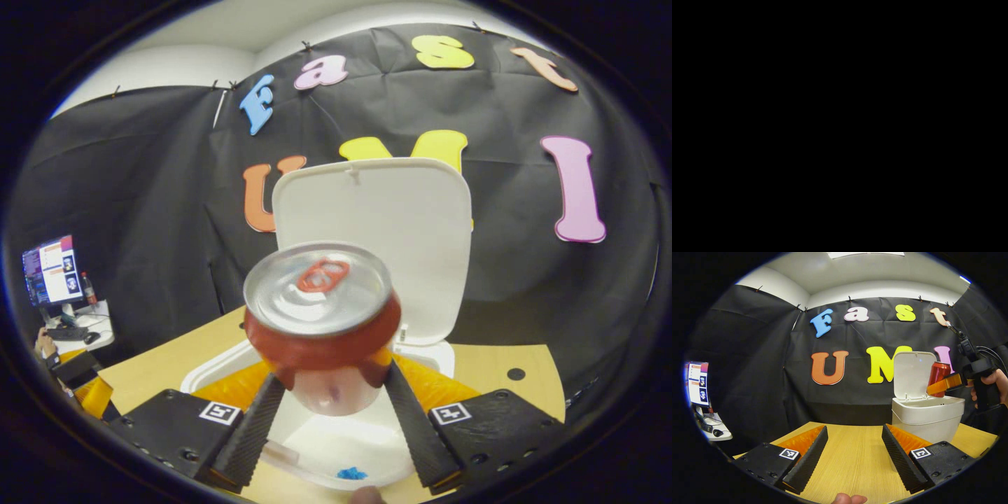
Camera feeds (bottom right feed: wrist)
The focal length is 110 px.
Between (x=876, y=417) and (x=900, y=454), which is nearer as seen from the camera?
(x=900, y=454)

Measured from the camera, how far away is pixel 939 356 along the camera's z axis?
575mm

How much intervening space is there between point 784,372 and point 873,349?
0.745m

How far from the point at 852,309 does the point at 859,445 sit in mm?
1176

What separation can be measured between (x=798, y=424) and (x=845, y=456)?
633mm

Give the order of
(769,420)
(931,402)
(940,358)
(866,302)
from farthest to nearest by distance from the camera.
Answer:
(866,302)
(769,420)
(940,358)
(931,402)

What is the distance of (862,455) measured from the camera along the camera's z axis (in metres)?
0.353

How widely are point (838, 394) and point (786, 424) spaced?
0.567 m

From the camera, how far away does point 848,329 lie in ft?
2.782

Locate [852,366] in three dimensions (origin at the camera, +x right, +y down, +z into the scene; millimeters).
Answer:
(90, -92, 786)

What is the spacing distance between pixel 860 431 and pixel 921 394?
1.459 ft

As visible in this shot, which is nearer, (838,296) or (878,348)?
(878,348)

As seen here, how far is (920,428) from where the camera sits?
17.6 cm

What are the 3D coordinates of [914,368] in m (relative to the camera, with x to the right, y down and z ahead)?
(0.265, -0.038, 0.337)

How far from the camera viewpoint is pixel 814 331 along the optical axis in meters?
0.935

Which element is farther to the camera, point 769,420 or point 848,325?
point 848,325

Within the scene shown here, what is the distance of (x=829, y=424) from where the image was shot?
0.734m

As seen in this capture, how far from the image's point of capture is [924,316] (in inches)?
25.65

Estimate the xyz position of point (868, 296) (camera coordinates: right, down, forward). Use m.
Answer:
(0.248, -0.967, 0.850)

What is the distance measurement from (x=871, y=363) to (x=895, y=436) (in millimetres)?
683

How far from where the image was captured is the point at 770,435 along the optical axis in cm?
64.5

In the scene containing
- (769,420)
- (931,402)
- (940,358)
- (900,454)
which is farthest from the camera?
(769,420)

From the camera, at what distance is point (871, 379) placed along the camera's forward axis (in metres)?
0.731
